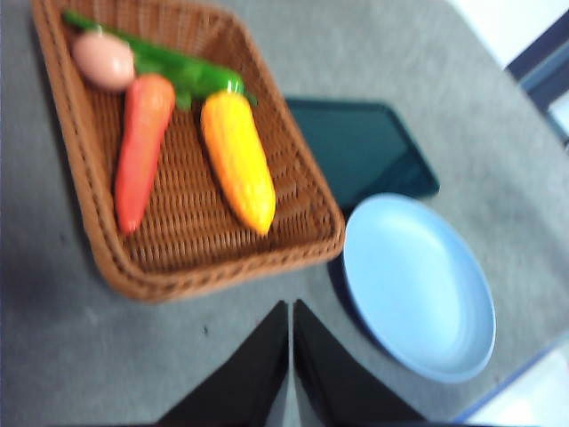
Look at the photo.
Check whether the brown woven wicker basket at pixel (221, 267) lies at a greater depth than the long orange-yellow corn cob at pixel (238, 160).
Nope
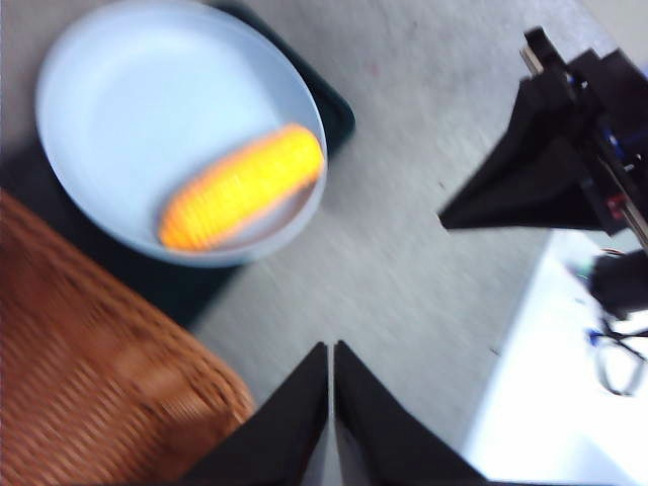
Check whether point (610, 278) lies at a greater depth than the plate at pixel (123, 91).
Yep
